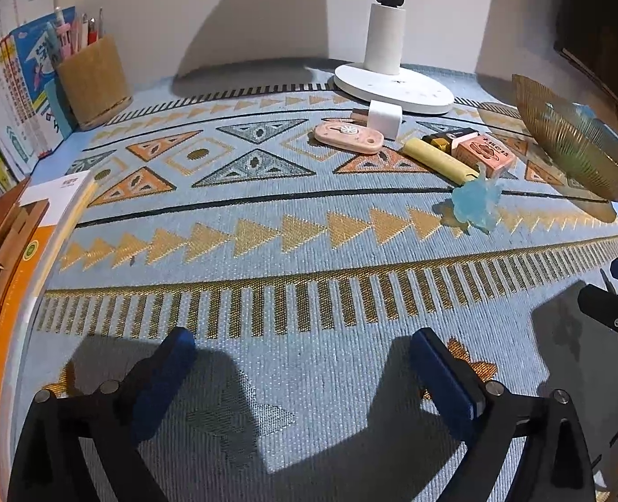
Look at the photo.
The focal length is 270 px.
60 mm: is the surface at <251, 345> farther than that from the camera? Yes.
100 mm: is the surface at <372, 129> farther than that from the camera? Yes.
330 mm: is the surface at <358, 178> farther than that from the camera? No.
